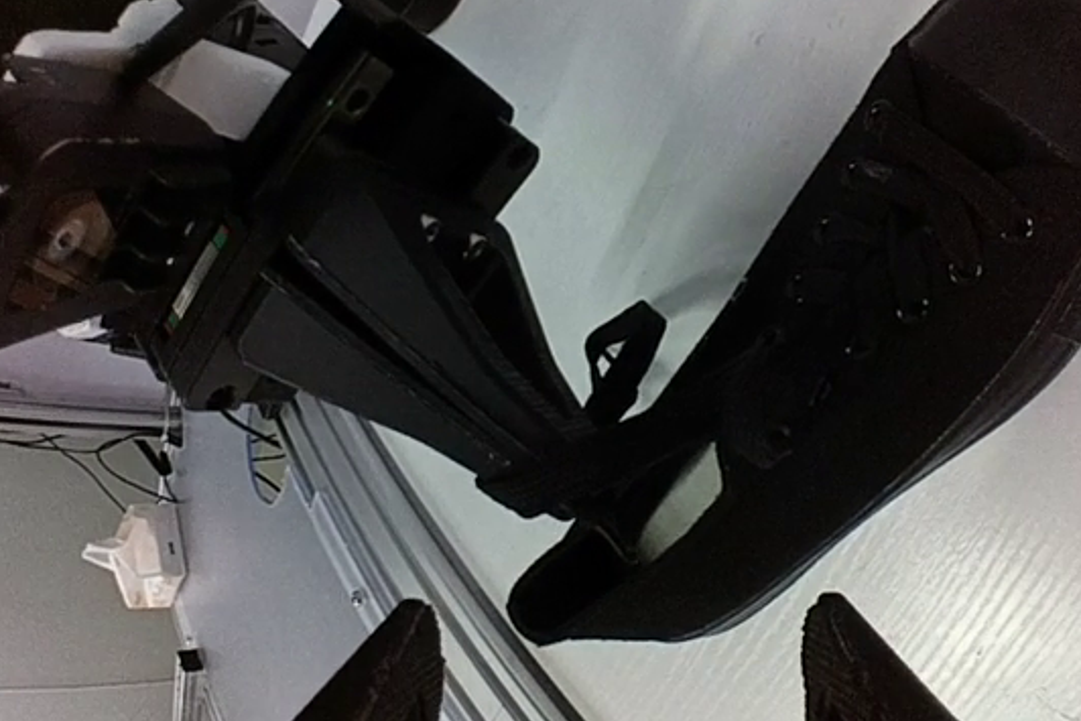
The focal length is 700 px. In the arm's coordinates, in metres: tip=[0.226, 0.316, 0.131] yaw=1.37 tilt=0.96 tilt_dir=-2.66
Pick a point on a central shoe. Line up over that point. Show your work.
Central shoe: at (943, 232)
Where the gripper would land: (925, 515)
Gap right in the picture ~ 0.025 m
Gap up in the picture ~ 0.072 m
Picture right, in the arm's axes = (cos(yaw), sin(yaw)) = (cos(1.37), sin(1.37)) = (0.199, 0.980)
Picture up, in the arm's axes = (-sin(yaw), cos(yaw)) = (-0.980, 0.199)
Move = gap right * picture right + gap up * picture up = 0.025 * (0.199, 0.980) + 0.072 * (-0.980, 0.199) = (-0.066, 0.039) m
New position = tip + move = (0.226, 0.316) + (-0.066, 0.039) = (0.160, 0.355) m
Length of the move = sqrt((-0.066)**2 + 0.039**2) = 0.077 m
Lined up to begin with (within 0.02 m)? 0.077 >= 0.02, so no
